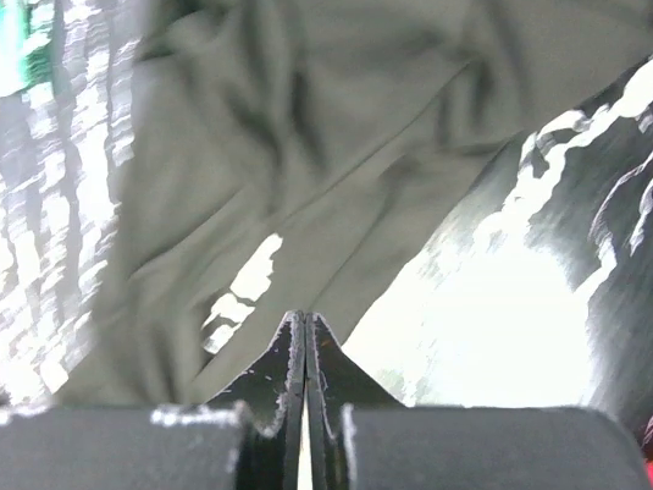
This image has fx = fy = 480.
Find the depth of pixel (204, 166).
The camera is 31.9 cm from pixel (204, 166).

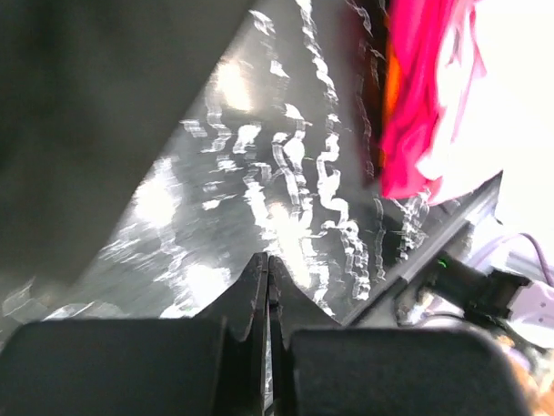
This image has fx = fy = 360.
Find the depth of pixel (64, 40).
The camera is 16.5 cm from pixel (64, 40).

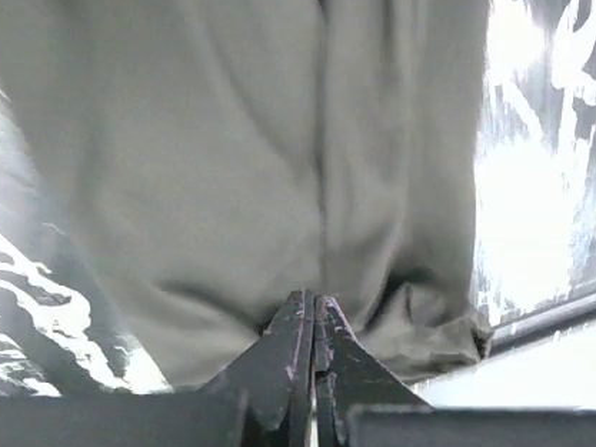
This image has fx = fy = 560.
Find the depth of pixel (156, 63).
The camera is 22.8 cm from pixel (156, 63).

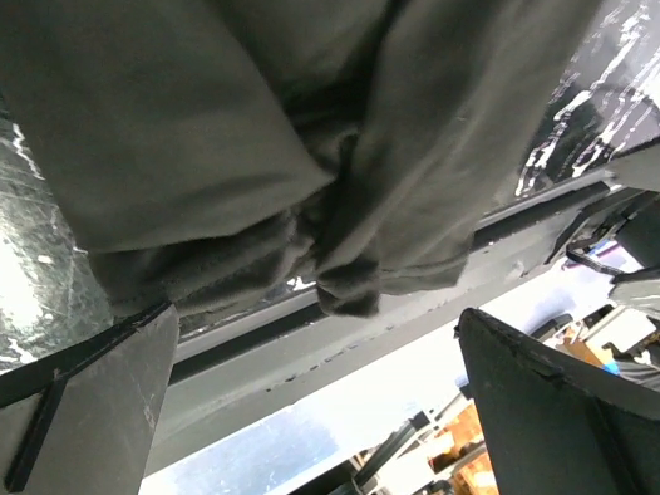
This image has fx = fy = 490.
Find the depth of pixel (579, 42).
The camera is 17.4 cm from pixel (579, 42).

